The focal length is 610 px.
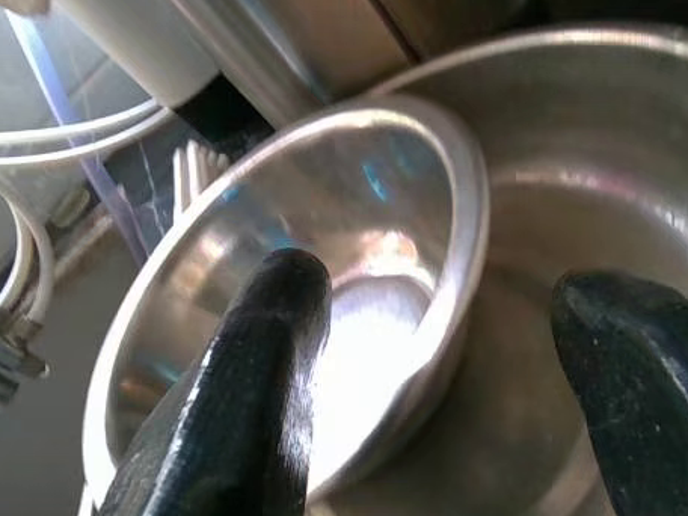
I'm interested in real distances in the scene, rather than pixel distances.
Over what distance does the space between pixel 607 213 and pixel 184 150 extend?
0.207 meters

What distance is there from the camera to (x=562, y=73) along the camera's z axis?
15.4 cm

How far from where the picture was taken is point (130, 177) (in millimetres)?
378

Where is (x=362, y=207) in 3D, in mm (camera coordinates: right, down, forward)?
(6, -15, 177)

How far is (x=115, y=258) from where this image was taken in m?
0.386

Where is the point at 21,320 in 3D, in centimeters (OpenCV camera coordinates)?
(-15.6, 3.0, 29.6)

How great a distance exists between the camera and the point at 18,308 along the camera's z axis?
11.65 inches

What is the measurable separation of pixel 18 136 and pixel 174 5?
0.574ft

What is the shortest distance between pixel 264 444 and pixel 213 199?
13.8 centimetres

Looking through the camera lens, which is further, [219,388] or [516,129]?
[516,129]

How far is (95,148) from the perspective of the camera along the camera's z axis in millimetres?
362

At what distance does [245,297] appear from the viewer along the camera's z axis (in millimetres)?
85

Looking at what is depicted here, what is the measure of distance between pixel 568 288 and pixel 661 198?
0.068m

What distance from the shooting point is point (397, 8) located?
20.6cm

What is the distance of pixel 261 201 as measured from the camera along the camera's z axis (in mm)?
194

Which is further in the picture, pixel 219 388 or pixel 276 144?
pixel 276 144

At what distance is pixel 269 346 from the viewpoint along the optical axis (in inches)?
2.77

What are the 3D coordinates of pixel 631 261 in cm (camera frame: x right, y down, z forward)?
(6.8, 0.1, 14.1)

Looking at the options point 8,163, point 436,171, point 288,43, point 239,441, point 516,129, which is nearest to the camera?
point 239,441

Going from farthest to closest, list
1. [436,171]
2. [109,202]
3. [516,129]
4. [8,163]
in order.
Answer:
1. [109,202]
2. [8,163]
3. [516,129]
4. [436,171]

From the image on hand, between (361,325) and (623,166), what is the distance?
0.264ft

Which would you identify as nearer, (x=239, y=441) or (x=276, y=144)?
(x=239, y=441)

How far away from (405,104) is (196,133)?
0.217m
